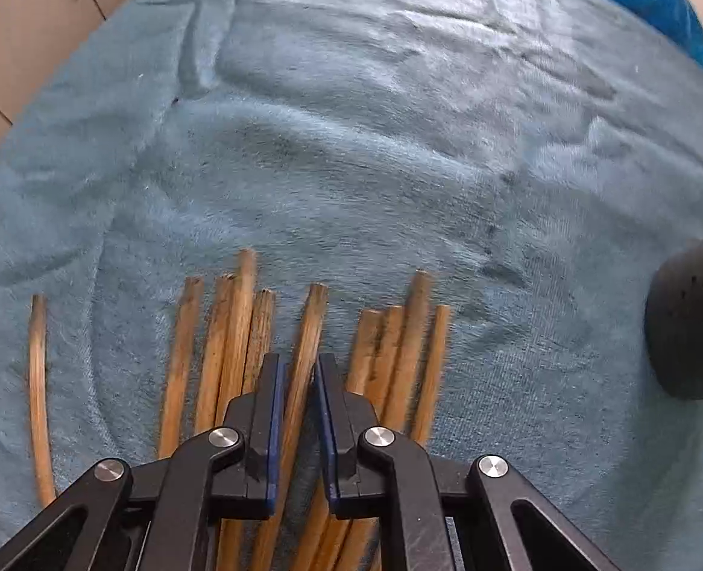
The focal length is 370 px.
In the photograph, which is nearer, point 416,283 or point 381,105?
point 416,283

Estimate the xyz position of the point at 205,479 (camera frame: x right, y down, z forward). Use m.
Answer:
(-0.028, 0.039, 0.063)

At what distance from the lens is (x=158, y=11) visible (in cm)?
18.9

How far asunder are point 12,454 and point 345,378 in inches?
6.38

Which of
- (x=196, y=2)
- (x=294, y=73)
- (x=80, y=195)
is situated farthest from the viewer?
(x=196, y=2)

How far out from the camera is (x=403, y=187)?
0.149 m

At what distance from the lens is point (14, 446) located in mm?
105

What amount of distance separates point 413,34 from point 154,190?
0.170 meters

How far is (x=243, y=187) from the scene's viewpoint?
0.481 ft

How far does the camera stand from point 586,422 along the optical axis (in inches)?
4.91

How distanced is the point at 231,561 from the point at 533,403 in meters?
0.127

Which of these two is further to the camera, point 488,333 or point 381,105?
point 381,105

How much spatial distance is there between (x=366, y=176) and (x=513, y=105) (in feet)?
0.318

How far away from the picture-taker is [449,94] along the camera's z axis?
0.166 m

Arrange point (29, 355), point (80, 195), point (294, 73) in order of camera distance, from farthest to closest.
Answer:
point (294, 73), point (80, 195), point (29, 355)

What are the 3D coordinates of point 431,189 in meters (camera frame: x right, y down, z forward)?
(0.034, -0.039, 0.149)

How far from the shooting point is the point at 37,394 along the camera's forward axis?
0.112 m

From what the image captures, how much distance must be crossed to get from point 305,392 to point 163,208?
0.098 meters

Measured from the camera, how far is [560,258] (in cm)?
14.4

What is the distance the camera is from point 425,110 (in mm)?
162

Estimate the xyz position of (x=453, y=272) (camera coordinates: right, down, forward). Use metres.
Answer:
(0.040, -0.005, 0.139)

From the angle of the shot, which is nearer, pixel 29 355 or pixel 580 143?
pixel 29 355

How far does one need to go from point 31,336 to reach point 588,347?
0.247 meters
